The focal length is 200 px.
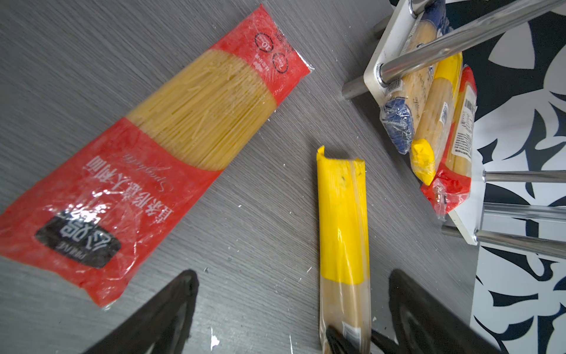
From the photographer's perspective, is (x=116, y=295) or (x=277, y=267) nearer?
(x=116, y=295)

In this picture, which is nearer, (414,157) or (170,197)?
(170,197)

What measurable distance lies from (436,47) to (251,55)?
0.20m

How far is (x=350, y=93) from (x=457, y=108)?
21.1 centimetres

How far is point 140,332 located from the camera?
0.07 metres

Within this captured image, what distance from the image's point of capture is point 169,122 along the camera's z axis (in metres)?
0.16

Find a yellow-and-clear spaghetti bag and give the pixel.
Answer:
(341, 220)

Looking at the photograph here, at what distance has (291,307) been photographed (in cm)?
25.2

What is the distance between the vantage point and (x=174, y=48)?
0.19 meters

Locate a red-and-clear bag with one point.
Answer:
(153,147)

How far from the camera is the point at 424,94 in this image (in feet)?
0.88

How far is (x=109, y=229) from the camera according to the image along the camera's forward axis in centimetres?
13.5

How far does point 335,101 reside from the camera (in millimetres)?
310

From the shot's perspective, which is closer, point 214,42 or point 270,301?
point 214,42

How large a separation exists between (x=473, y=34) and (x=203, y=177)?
28.4 centimetres

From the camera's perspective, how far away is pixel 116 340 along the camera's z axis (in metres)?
0.06

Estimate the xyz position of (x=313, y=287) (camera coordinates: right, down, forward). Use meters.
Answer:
(0.034, 0.152, 0.273)

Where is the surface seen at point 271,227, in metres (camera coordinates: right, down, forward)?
(-0.021, 0.065, 0.238)

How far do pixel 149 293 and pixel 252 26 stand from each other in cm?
25.7
